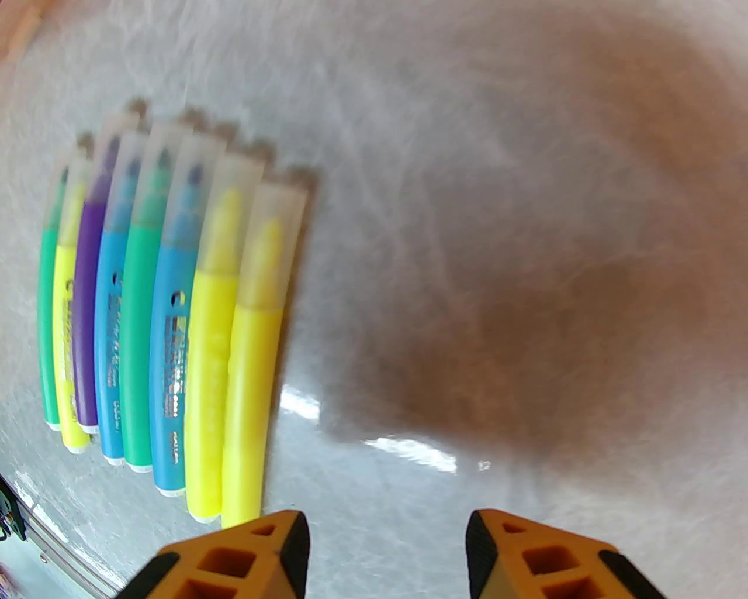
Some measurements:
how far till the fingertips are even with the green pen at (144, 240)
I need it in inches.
2.1 inches
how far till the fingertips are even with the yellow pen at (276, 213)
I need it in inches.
2.1 inches
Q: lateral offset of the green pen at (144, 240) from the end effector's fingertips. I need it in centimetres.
left 7.9 centimetres
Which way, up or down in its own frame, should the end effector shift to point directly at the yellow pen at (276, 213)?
up
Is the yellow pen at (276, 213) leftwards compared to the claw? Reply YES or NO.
YES
